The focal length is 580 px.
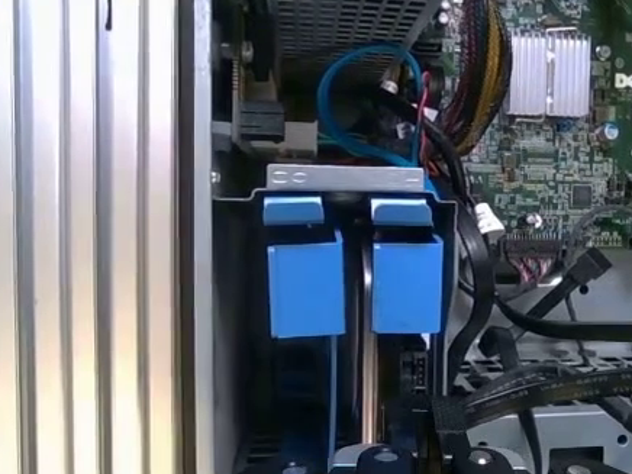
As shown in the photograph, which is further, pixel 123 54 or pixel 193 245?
pixel 123 54

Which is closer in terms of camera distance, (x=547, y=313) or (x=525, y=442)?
(x=525, y=442)

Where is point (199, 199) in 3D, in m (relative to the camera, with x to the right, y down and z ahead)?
(-0.029, -0.009, 0.147)

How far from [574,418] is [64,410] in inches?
10.18

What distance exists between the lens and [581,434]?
225mm

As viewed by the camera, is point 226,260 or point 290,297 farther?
point 226,260

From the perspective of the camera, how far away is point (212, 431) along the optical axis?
15.1 cm

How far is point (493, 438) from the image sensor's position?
0.735 feet

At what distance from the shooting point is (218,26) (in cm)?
15.6

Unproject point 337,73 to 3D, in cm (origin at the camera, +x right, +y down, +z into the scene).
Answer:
(0.8, -6.3, 22.3)

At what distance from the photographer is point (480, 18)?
0.714ft

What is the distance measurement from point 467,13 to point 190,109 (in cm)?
13.0

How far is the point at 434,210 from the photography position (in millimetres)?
165

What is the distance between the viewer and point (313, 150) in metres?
0.216

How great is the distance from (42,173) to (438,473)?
10.49 inches

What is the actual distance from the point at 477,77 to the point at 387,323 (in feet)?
0.384

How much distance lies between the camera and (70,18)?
0.310m
